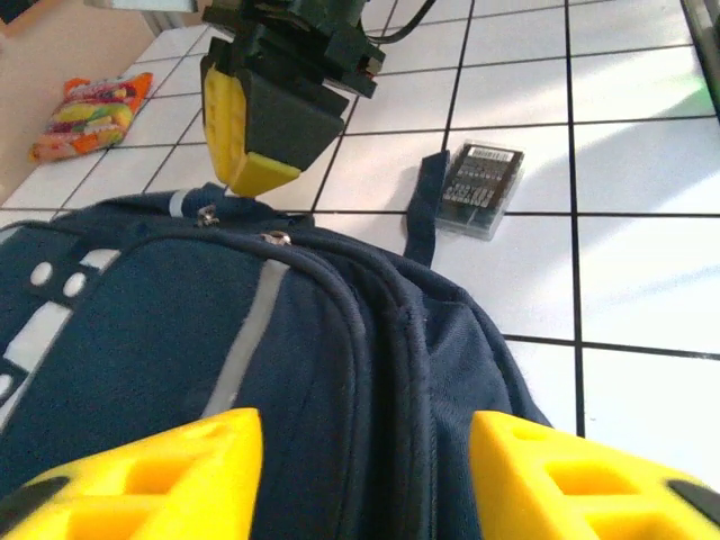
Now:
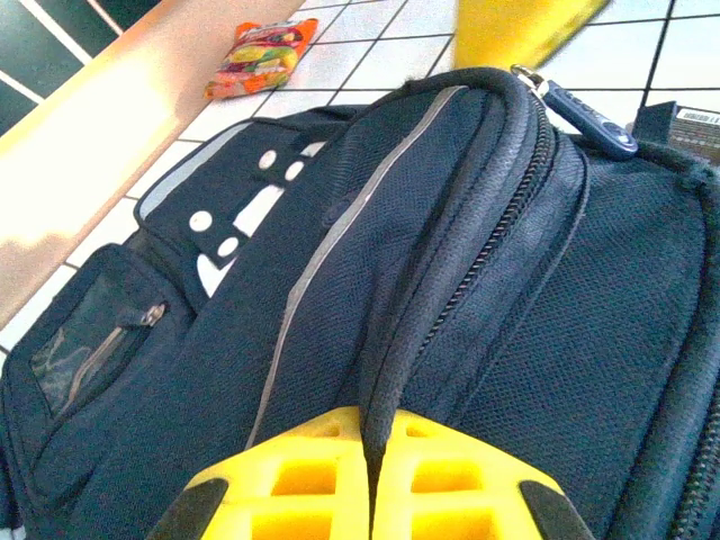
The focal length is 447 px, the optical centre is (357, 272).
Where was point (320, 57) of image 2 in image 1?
[157, 112]
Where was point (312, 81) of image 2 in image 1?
[149, 137]
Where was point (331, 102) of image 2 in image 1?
[166, 160]
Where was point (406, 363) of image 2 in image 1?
moved
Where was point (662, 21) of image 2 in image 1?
[455, 70]
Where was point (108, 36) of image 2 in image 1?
out of view
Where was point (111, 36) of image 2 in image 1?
out of view
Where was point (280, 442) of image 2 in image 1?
on the gripper
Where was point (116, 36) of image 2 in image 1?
out of view
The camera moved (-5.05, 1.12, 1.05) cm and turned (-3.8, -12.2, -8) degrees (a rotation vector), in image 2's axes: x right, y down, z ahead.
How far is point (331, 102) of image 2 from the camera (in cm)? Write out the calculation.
In image 1: (166, 160)
Lens distortion: small
Without the rotation = (166, 160) rotated by (3.8, 12.2, 8) degrees = (286, 118)
Disparity in x = 286 - 331 = -45 px
Pixels from centre = 286 - 357 = -71 px
Depth = (focal length * move right - pixels from centre * move ahead) / disparity = (447 * (-5.05) - (-71) * 1.05) / (-45) = (-2257.35 - (-74.55)) / (-45) = -2182.8 / (-45) = 48.5 cm
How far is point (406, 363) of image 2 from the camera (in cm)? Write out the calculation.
In image 1: it moved, so can't triangulate
Depth: about 7.8 cm
